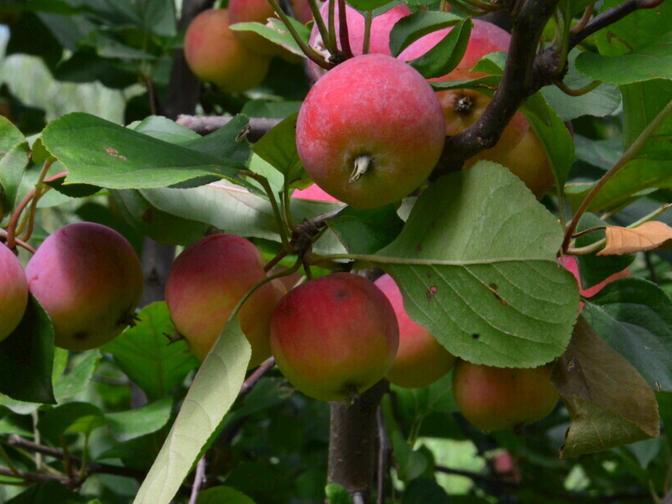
From the image, the width of the green-red apple at (369, 132) is estimated at 1.9 in.
The green-red apple at (369, 132) is at a depth of 14.3 in.
